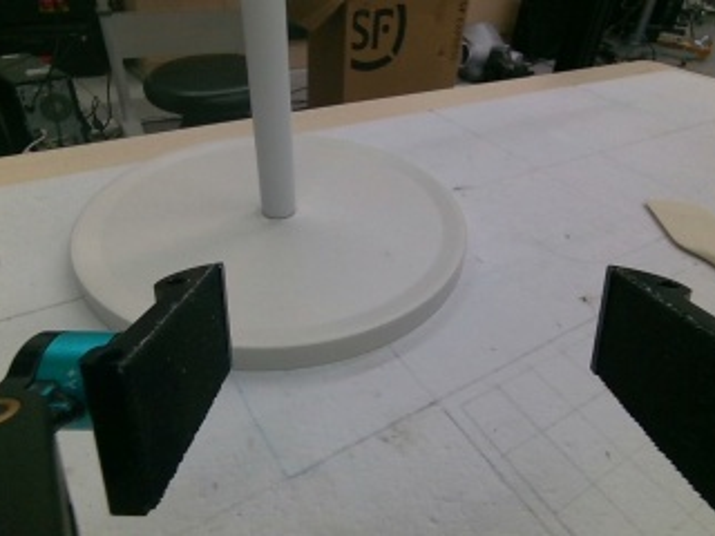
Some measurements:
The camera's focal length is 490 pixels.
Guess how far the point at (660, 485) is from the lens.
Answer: 16.6 centimeters
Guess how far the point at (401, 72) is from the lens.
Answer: 173.7 centimeters
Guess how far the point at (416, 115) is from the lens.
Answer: 43.2 centimeters
